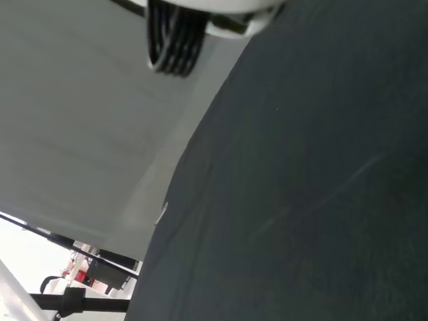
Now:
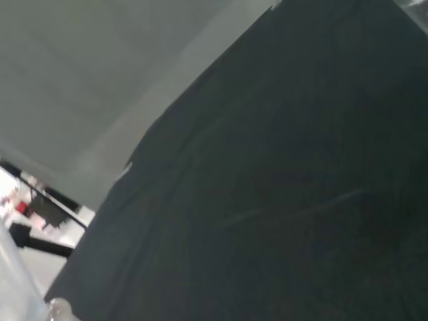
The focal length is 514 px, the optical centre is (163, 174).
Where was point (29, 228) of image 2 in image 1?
[83, 289]
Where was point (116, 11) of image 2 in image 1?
[121, 65]
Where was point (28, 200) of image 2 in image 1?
[85, 267]
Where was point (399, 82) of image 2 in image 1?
[389, 42]
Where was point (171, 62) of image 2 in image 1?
[185, 98]
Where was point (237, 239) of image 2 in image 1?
[272, 242]
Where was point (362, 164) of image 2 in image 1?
[372, 131]
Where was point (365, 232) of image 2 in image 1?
[389, 196]
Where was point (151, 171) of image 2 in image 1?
[184, 203]
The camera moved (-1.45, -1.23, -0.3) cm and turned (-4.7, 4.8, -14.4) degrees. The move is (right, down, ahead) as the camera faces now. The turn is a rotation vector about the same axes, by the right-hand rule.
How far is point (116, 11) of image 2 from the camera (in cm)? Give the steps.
In image 1: (121, 65)
Lens distortion: small
Without the rotation = (121, 65) rotated by (4.7, -4.8, 14.4) degrees = (111, 7)
Shift in x = 111 − 116 = -5 px, too small to triangulate
Depth by eye ≈ 160.3 cm
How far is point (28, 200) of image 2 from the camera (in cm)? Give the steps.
In image 1: (85, 267)
Lens distortion: small
Without the rotation = (85, 267) rotated by (4.7, -4.8, 14.4) degrees = (26, 198)
Shift in x = 26 − 28 = -2 px, too small to triangulate
Depth by eye ≈ 533.6 cm
